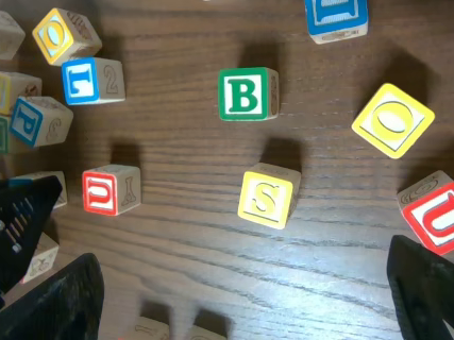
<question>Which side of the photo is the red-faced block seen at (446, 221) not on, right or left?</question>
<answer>Left.</answer>
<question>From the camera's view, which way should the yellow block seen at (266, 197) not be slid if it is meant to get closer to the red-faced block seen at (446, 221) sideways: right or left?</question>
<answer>Left.</answer>
